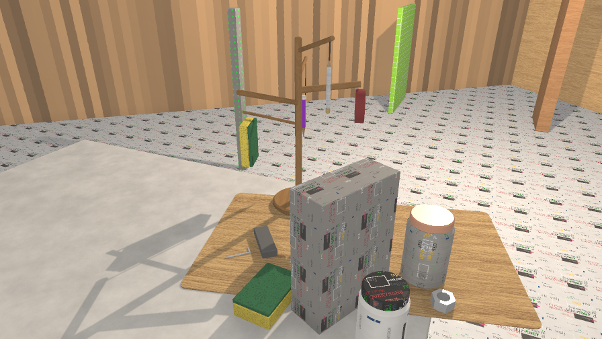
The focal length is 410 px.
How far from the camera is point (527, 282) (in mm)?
1577

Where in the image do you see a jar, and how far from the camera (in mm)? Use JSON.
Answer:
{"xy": [383, 307], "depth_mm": 475}

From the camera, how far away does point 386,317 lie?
0.478m

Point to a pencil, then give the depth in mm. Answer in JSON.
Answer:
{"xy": [328, 87], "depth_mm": 711}

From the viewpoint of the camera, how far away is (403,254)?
0.685 meters

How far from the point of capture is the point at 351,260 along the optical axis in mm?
578

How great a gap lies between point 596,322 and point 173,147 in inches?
96.80

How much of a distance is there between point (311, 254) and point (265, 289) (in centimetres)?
12.9

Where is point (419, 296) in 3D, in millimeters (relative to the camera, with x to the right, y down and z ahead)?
(192, 206, 659)

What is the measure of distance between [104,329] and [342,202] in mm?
401

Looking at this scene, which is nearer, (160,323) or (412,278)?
(160,323)

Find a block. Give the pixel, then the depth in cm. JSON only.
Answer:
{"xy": [265, 242], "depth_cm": 76.8}

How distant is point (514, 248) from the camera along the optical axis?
177.1 cm

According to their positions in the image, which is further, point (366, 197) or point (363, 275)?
point (363, 275)

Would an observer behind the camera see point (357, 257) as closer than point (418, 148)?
Yes

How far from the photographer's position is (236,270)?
719mm

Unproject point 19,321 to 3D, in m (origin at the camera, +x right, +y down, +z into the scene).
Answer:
(-0.424, 0.229, 0.614)

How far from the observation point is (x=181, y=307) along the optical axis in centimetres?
64.0

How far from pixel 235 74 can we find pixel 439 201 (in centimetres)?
129.3

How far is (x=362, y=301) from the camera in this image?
1.631ft
